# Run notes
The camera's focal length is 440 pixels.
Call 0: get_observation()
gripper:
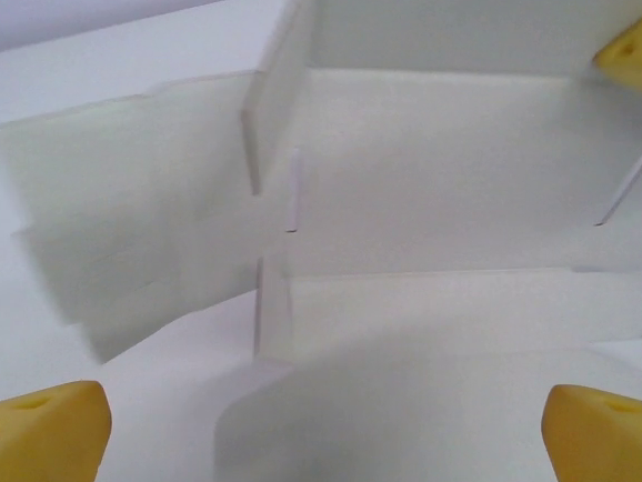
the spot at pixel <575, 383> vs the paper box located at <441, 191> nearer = paper box located at <441, 191>
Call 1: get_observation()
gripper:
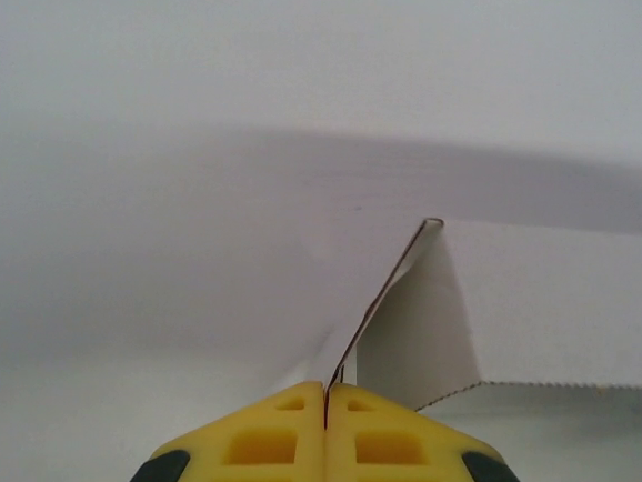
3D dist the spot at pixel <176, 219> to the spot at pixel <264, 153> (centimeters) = 5
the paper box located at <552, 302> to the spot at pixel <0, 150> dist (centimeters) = 21
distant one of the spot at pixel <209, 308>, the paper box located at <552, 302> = spot at pixel <209, 308>
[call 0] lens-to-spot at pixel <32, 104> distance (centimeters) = 38
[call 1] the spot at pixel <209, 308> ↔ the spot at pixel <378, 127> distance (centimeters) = 12
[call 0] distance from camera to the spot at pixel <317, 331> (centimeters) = 25
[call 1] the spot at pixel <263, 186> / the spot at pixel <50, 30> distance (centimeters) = 12
